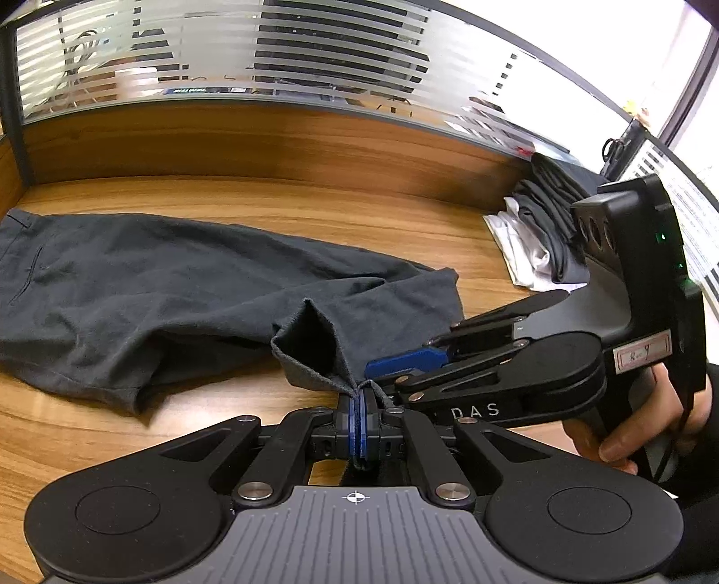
1. Does pixel (165, 124) lie beyond 100 cm of the camera? Reply YES or NO.
NO
2. Work out how far pixel (290, 32) is from the camera's viewpoint. Reply in plain English.
Around 34.0 cm.
3. Distance to pixel (521, 245) exceeds distance to pixel (228, 282) by how much? Reply in plain English.
by 17.3 cm
4. Of pixel (361, 524) and pixel (110, 140), which one is farther from the camera? Reply in plain English.
Pixel (110, 140), by depth.
5. what depth is pixel (148, 379) at
Reply in plain English.
The depth is 24.7 cm.
